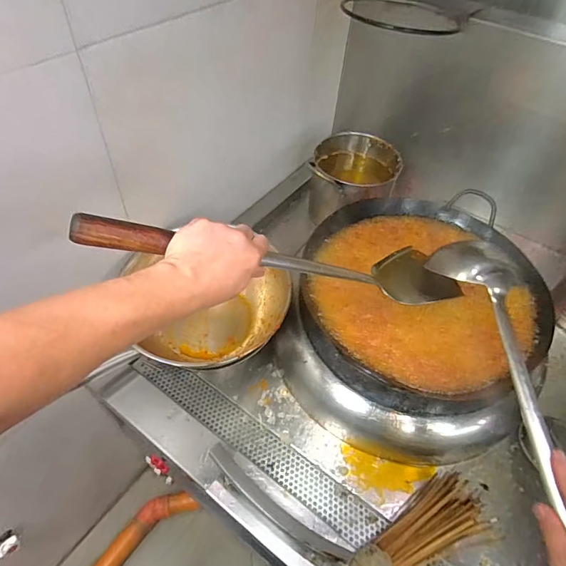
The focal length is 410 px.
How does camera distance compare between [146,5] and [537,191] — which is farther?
[537,191]

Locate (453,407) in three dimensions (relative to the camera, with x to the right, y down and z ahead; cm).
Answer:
(28.0, 20.5, 66.8)

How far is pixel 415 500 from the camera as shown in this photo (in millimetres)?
663

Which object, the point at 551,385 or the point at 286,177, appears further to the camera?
the point at 286,177

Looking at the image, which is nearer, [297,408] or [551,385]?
[297,408]

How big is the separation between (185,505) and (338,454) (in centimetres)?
81.3

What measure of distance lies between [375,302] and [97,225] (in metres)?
0.49

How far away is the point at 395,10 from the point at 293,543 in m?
1.17

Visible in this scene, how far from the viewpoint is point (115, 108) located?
2.082 feet

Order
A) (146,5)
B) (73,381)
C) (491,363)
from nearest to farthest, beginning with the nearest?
(73,381)
(146,5)
(491,363)

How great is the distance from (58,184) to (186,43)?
0.31 m

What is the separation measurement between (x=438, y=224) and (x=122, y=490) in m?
1.30

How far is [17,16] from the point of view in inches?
18.40

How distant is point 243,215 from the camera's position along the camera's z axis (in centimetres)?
107.8

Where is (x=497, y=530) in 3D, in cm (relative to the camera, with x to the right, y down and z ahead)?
(34.6, 40.0, 65.5)

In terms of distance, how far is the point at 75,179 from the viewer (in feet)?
2.10

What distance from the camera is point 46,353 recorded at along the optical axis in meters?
0.30

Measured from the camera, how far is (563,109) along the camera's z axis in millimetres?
1302

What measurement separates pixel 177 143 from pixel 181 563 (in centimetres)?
126.1

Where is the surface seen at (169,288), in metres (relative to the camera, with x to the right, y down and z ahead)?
(-0.107, 0.005, 0.382)

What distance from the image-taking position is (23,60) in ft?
1.64

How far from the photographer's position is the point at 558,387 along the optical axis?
90.1 cm

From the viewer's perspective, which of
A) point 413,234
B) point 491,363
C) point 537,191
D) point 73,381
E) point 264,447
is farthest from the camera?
point 537,191
